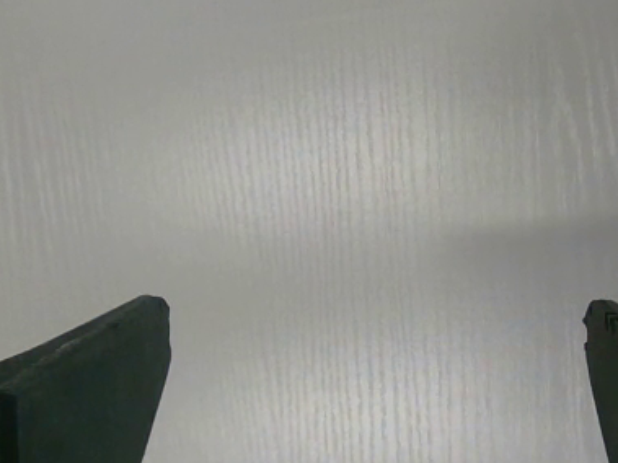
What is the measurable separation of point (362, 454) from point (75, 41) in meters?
0.196

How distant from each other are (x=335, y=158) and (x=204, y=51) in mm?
65

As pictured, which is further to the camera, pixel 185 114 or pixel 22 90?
pixel 22 90

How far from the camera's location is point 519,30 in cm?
21.8

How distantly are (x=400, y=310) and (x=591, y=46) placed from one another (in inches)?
4.27

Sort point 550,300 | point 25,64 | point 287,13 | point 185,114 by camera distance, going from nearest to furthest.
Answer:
point 550,300 → point 287,13 → point 185,114 → point 25,64

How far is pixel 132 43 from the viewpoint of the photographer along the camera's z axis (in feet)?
0.926

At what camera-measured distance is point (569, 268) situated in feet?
0.722

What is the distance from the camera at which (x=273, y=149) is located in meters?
0.261

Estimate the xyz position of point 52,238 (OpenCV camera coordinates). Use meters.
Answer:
(-0.106, 0.003, 0.312)

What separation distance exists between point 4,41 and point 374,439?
0.726ft

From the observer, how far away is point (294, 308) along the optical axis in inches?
10.48

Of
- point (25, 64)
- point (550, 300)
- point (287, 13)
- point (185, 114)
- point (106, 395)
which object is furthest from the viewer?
point (25, 64)

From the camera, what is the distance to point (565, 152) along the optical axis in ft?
0.710

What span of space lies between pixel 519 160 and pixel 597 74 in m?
0.036

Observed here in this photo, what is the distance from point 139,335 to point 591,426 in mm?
157

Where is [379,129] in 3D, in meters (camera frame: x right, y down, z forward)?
(0.025, -0.035, 0.243)

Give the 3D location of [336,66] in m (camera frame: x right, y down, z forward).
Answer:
(0.010, -0.058, 0.247)

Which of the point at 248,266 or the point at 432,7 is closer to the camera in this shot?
the point at 432,7

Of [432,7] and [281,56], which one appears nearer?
[432,7]

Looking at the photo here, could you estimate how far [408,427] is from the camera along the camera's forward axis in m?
0.252

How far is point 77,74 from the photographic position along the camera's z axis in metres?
0.296

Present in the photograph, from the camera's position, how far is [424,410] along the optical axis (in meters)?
0.248
